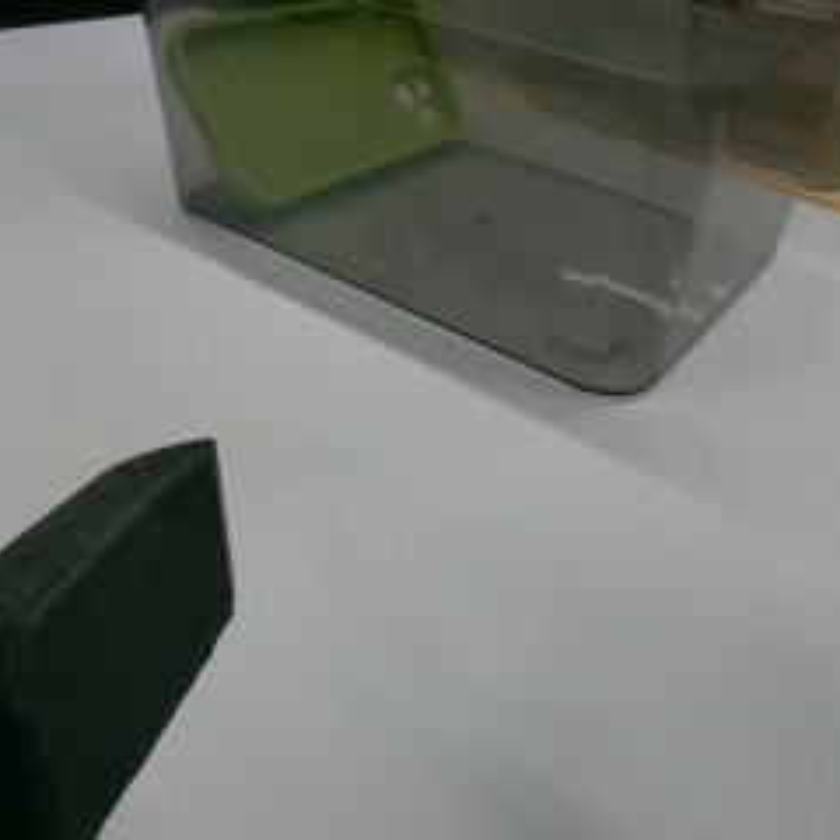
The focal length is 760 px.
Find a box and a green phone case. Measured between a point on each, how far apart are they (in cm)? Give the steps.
Box: pixel (523, 162), depth ≈ 21.5 cm
Green phone case: pixel (313, 82), depth ≈ 24.4 cm
Gap across the image ≈ 7.6 cm
Depth gap = 24.4 − 21.5 = 2.9 cm
Distance = √(gap across the image² + depth gap²) = √(7.6² + 2.9²) = 8.1 cm
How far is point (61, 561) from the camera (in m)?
0.063
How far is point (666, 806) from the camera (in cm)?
14.5
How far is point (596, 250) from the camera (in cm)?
21.8
